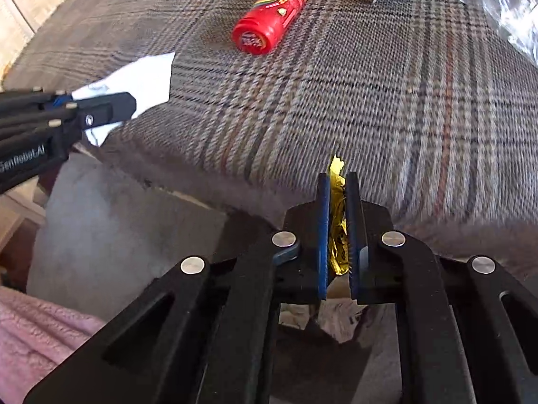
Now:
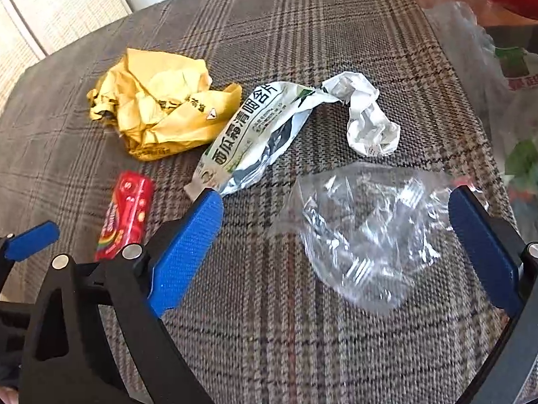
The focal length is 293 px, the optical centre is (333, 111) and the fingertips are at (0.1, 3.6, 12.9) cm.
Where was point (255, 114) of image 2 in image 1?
out of view
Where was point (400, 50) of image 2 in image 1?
out of view
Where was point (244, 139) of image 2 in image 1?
out of view
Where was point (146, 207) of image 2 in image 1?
out of view
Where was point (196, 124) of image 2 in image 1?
out of view
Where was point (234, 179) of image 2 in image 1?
out of view
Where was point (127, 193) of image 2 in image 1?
out of view
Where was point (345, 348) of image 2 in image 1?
[495, 109]
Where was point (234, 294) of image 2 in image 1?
[396, 57]
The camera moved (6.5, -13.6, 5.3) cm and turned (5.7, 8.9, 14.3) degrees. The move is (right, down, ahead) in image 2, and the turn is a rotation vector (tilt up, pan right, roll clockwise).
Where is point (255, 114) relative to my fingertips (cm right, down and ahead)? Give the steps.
In image 1: out of view, so can't triangulate
Depth by eye ≈ 19.7 cm
Right of the camera ≈ -5.4 cm
Down from the camera ≈ 0.2 cm
Offset = (right, down, depth) − fingertips = (-5.4, 0.2, 19.7) − (0.1, 3.6, 12.9) = (-5.5, -3.4, 6.8) cm
If I closed now, would that point be between the fingertips? no
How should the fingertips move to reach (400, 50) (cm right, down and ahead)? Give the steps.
In image 1: out of view, so can't triangulate
Depth by eye ≈ 26.0 cm
Right of the camera ≈ 6.1 cm
Down from the camera ≈ -5.6 cm
Offset = (right, down, depth) − fingertips = (6.1, -5.6, 26.0) − (0.1, 3.6, 12.9) = (6.0, -9.2, 13.1) cm
If I closed now, would that point be between the fingertips? no
